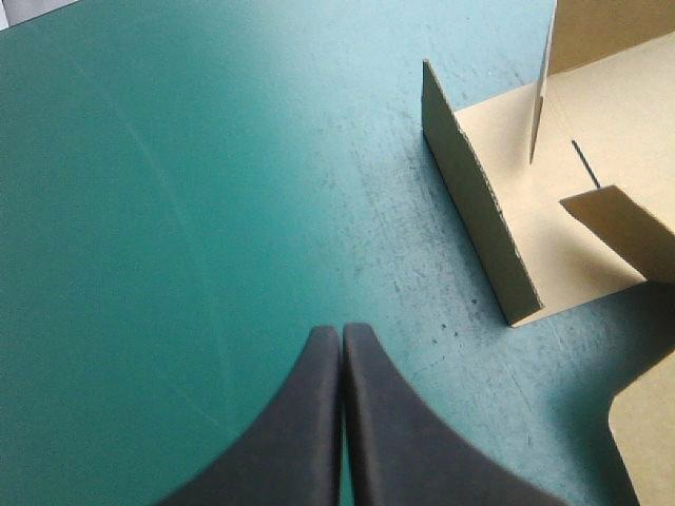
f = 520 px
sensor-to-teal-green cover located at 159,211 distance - 46.5 cm
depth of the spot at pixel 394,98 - 46.2 cm
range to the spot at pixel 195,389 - 41.2 cm
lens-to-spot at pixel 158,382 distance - 41.8 cm
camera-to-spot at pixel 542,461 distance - 35.9 cm
